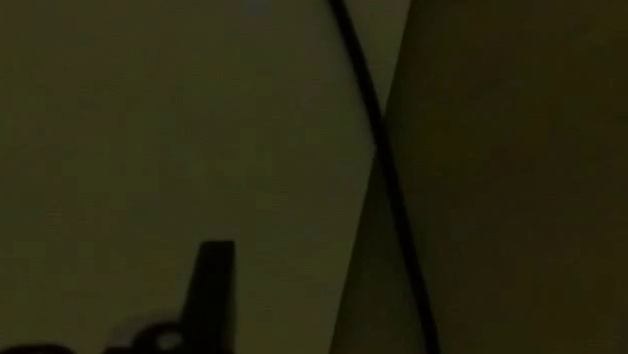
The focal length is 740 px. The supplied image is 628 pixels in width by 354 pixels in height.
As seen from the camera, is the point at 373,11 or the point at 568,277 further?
the point at 568,277

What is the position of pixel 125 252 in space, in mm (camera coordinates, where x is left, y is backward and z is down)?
(57, -222, 23)

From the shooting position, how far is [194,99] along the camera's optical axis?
211mm

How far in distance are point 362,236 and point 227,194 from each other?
4.2 centimetres

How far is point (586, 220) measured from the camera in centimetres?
22.2

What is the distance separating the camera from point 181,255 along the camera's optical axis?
0.729ft

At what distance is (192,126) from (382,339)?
0.289ft

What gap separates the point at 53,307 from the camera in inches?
8.95

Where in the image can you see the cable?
(355, 42)

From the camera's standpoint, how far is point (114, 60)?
0.209m

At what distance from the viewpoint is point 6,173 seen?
0.217 meters

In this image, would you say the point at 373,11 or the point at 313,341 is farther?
the point at 313,341

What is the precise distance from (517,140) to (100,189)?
122mm

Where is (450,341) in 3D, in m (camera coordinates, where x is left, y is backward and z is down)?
(-0.043, -0.232, 0.052)

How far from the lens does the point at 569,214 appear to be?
22.2cm

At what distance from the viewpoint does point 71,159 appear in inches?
8.49

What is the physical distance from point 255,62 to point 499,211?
0.276 feet
